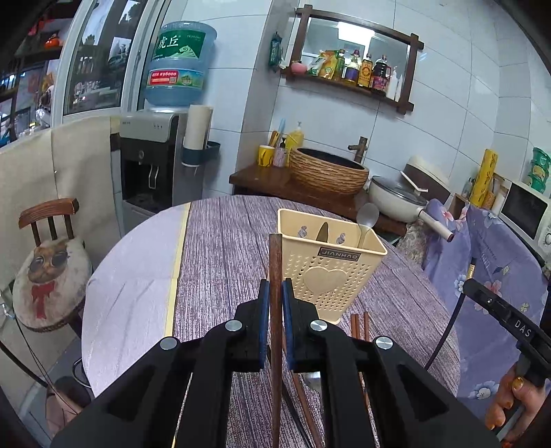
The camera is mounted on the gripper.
> What distance is pixel (156, 335) from the camera at, in centimeters? Number only.
22.9
> What distance is pixel (325, 194) from the camera at, in centimeters? Number only.
86.1
> What distance is pixel (205, 273) from the camera at, in centimeters? Number only.
35.6
> What distance is pixel (126, 366) from the camera at, in centimeters? Number only.
17.3
